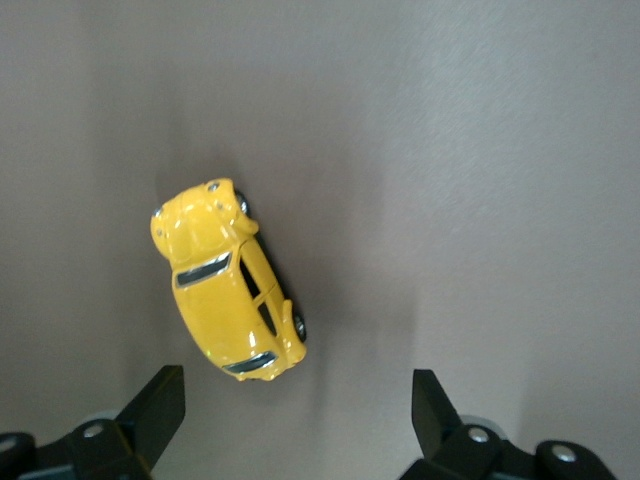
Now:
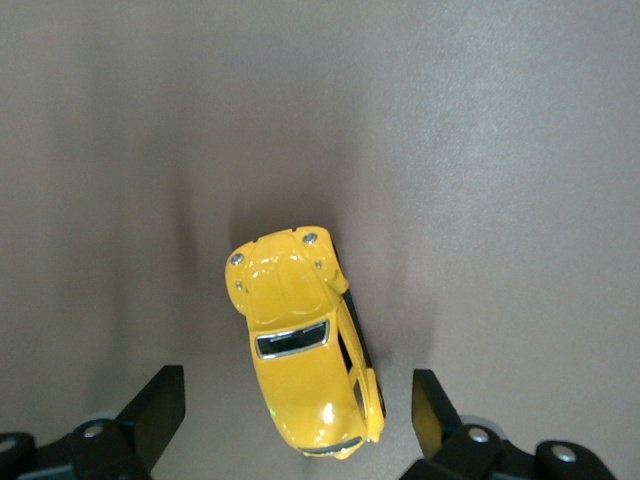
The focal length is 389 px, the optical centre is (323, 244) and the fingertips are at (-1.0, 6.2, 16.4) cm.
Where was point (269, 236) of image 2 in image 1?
[184, 191]
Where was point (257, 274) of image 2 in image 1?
[173, 222]
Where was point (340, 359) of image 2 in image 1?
[241, 282]
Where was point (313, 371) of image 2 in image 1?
[219, 293]
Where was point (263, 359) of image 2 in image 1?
[180, 289]
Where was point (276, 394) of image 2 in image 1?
[192, 317]
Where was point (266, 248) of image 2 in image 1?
[180, 200]
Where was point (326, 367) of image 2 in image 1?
[229, 289]
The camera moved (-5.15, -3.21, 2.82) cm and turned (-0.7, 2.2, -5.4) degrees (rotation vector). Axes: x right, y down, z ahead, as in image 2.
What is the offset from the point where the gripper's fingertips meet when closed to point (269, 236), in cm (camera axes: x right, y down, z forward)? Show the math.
Match in image 1: (184, 191)
Lens distortion: small
Without the rotation = (184, 191) rotated by (0.7, -2.2, 5.4) degrees = (173, 172)
Shift in x = 173 − 269 = -96 px
Pixels from centre = 173 − 323 = -150 px
Depth = (focal length × move right − pixels from centre × move ahead) / shift = (389 × (-5.15) − (-150) × 2.82) / (-96) = (-2003.35 − (-423)) / (-96) = -1580.35 / (-96) = 16.5 cm
Right of the camera = (x − centre x) × depth / focal length = (269 − 323) × 16.5 / 389 = -2.3 cm
Down from the camera = (y − centre y) × depth / focal length = (236 − 244) × 16.5 / 389 = -0.3 cm
Offset = (right, down, depth) − fingertips = (-2.3, -0.3, 16.5) − (-1.0, 6.2, 16.4) = (-1.3, -6.5, 0.1) cm
Between the fingers? no
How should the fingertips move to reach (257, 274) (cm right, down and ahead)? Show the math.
Match in image 1: (173, 222)
Lens distortion: small
Without the rotation = (173, 222) rotated by (0.7, -2.2, 5.4) degrees = (158, 202)
Shift in x = 158 − 257 = -99 px
Pixels from centre = 158 − 323 = -165 px
Depth = (focal length × move right − pixels from centre × move ahead) / shift = (389 × (-5.15) − (-165) × 2.82) / (-99) = (-2003.35 − (-465.3)) / (-99) = -1538.05 / (-99) = 15.5 cm
Right of the camera = (x − centre x) × depth / focal length = (257 − 323) × 15.5 / 389 = -2.6 cm
Down from the camera = (y − centre y) × depth / focal length = (274 − 244) × 15.5 / 389 = 1.2 cm
Offset = (right, down, depth) − fingertips = (-2.6, 1.2, 15.5) − (-1.0, 6.2, 16.4) = (-1.6, -5.0, -0.9) cm
Between the fingers? no
